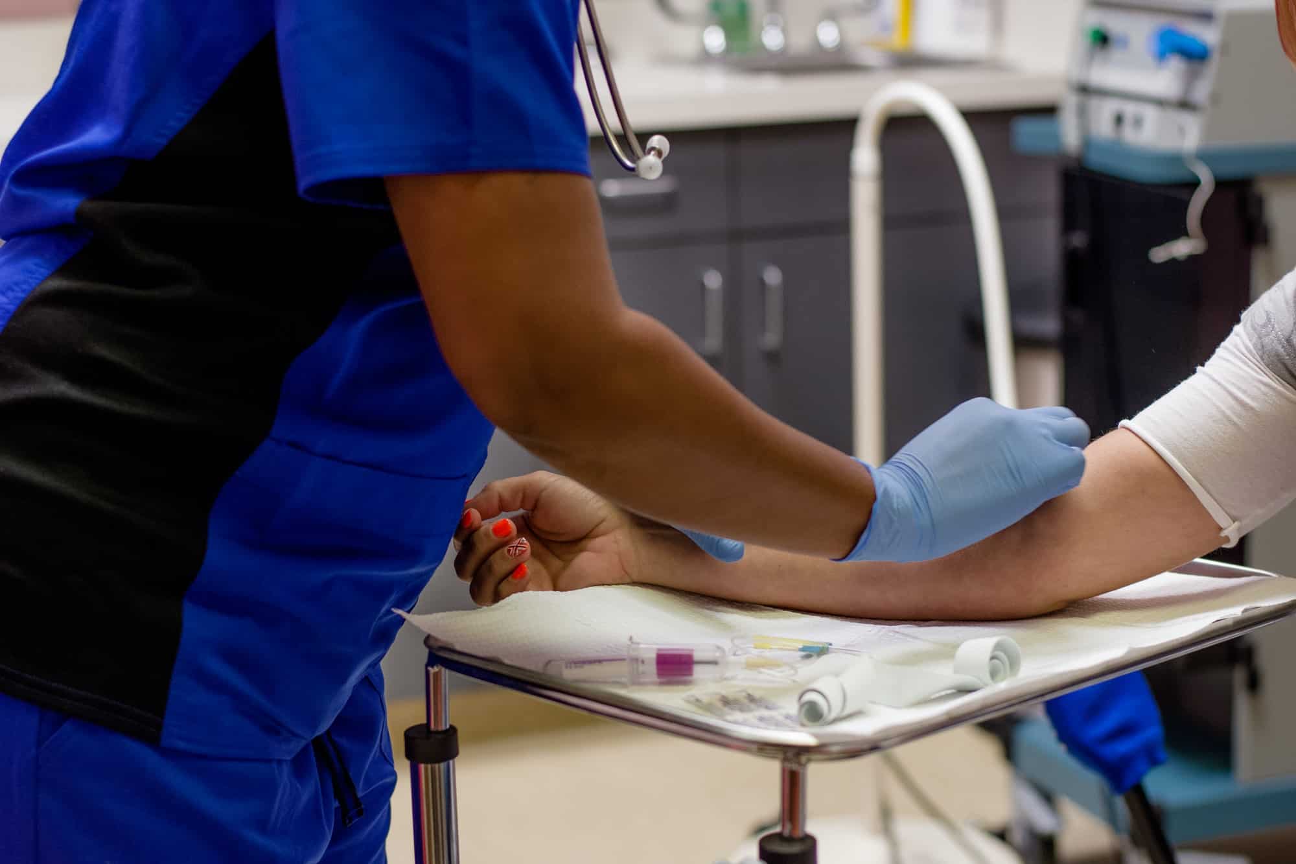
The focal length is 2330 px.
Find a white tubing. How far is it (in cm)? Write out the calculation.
Pixel: (873, 256)
Endpoints: (881, 461), (920, 85)
Size in pixels = sqrt((920 - 881)^2 + (461 - 85)^2) = 378 px
Physical size: about 32.8 cm
Depth = focal length * physical size / size in pixels = 2330 * 32.8 / 378 = 202.2 cm
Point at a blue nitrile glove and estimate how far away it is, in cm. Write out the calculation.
Pixel: (969, 479)
Endpoints: (842, 559), (1083, 422)
Size in pixels = sqrt((1083 - 842)^2 + (559 - 422)^2) = 277 px
Physical size: about 15.9 cm
Depth = focal length * physical size / size in pixels = 2330 * 15.9 / 277 = 133.7 cm
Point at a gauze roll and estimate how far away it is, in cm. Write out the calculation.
Pixel: (906, 680)
Endpoints: (797, 706), (1020, 656)
Size in pixels = sqrt((1020 - 797)^2 + (706 - 656)^2) = 229 px
Physical size: about 12.0 cm
Depth = focal length * physical size / size in pixels = 2330 * 12.0 / 229 = 122.1 cm
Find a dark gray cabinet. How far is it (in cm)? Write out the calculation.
Pixel: (796, 274)
Endpoints: (391, 653), (1050, 165)
Size in pixels = sqrt((1050 - 391)^2 + (653 - 165)^2) = 820 px
Physical size: about 98.9 cm
Depth = focal length * physical size / size in pixels = 2330 * 98.9 / 820 = 281.0 cm
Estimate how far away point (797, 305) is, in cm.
282.0
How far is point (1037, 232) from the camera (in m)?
2.904
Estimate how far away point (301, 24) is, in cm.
107.6
